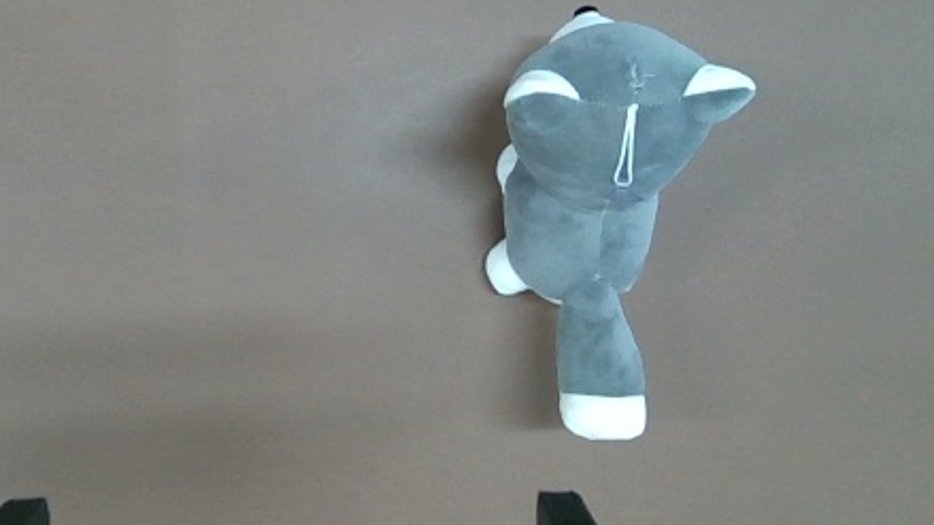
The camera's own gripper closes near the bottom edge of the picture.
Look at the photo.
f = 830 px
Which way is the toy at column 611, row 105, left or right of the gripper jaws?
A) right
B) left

A) right

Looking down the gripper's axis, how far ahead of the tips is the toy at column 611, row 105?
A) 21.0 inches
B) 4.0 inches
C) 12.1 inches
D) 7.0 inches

C) 12.1 inches

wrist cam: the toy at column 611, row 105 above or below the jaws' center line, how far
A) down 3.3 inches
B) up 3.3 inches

B) up 3.3 inches

